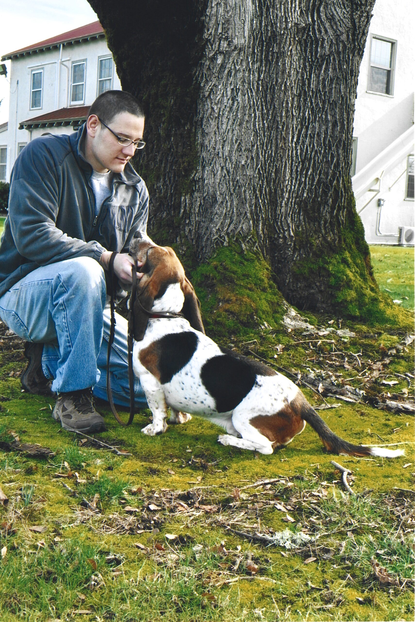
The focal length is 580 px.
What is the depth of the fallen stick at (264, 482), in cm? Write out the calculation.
Endpoints: (240, 488), (288, 479)
Real span ≈ 27.0 cm
Span in pixels = √((288 - 240)² + (488 - 479)²) = 49 px
Distance = focal length · real span / span in pixels = 580 · 27.0 / 49 = 319.6 cm
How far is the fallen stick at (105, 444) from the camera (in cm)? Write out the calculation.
Endpoints: (70, 430), (131, 455)
Real span ≈ 41.8 cm
Span in pixels = √((131 - 70)² + (455 - 430)²) = 66 px
Distance = focal length · real span / span in pixels = 580 · 41.8 / 66 = 367.3 cm
